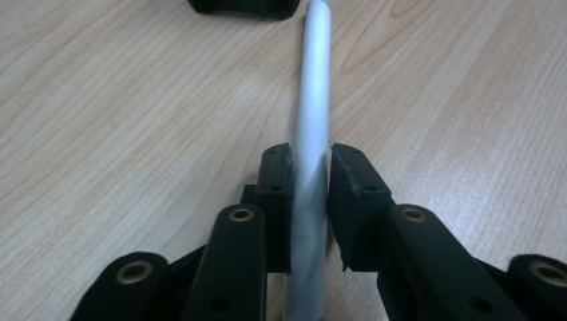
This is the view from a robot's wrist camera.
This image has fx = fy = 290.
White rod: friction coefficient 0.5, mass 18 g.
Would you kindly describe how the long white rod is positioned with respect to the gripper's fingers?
The white rod is lying between the two black fingers of the gripper.
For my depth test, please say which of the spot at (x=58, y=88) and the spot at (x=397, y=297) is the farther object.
the spot at (x=58, y=88)
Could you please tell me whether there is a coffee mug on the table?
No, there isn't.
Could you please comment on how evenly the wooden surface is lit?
The lighting is fairly soft, with the upper left a little darker and the right side brighter.
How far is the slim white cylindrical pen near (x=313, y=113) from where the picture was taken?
103 millimetres
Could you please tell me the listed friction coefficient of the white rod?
0.5
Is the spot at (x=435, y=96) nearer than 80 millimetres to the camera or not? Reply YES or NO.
NO
